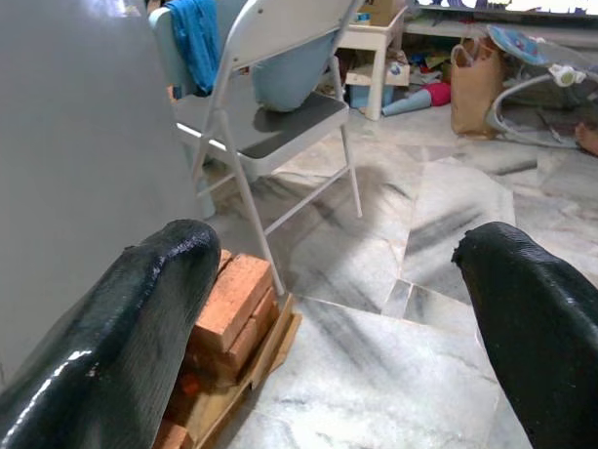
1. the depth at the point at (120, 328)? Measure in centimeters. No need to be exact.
About 6 centimeters.
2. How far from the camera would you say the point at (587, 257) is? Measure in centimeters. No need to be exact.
About 113 centimeters.
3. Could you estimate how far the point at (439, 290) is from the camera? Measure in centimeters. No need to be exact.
About 105 centimeters.
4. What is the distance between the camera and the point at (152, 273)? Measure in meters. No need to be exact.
About 0.07 meters.
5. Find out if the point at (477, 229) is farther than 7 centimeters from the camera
Yep.
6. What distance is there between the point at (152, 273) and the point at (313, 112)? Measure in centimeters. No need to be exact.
About 98 centimeters.
